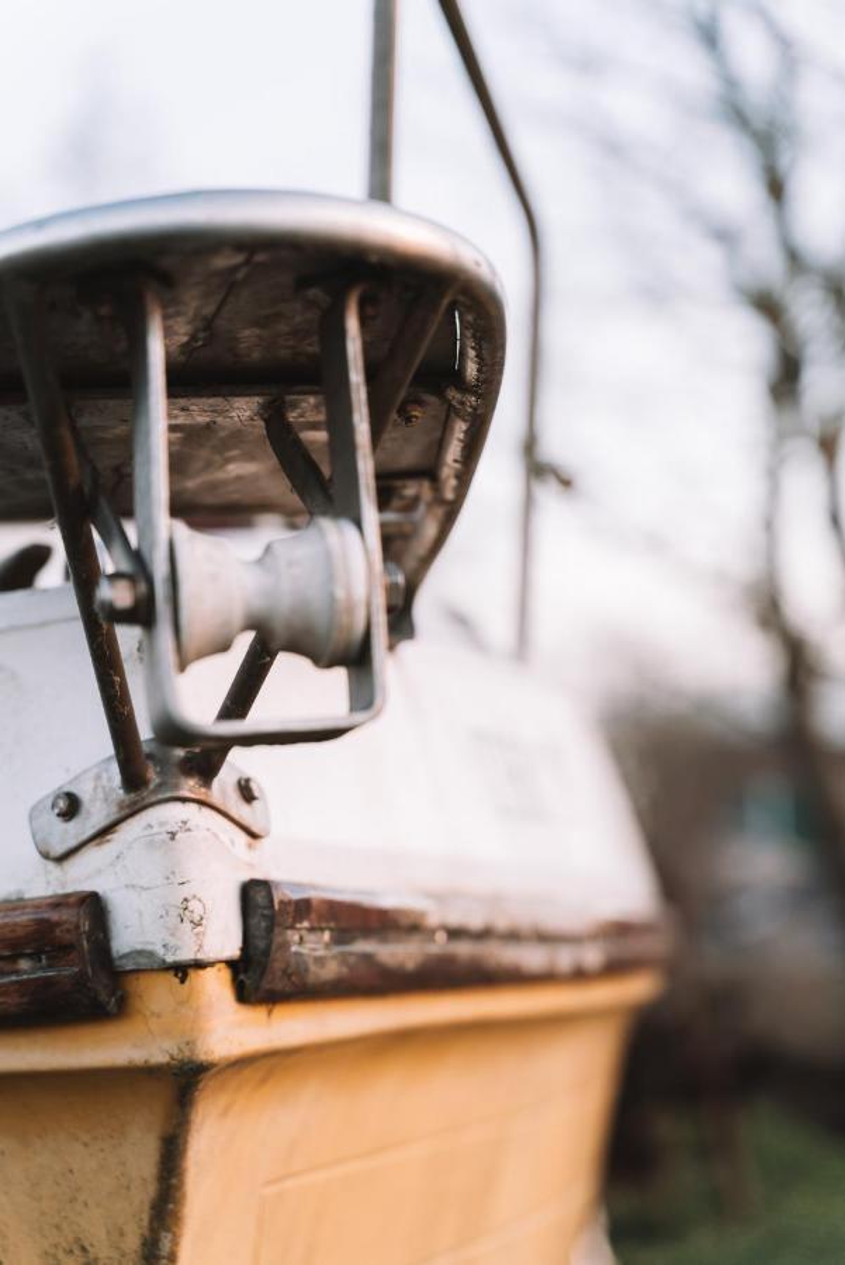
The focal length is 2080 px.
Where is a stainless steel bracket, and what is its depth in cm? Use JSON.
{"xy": [159, 534], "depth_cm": 86.2}
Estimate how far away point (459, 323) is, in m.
0.967
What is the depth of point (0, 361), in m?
0.969
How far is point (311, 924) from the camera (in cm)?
105.1
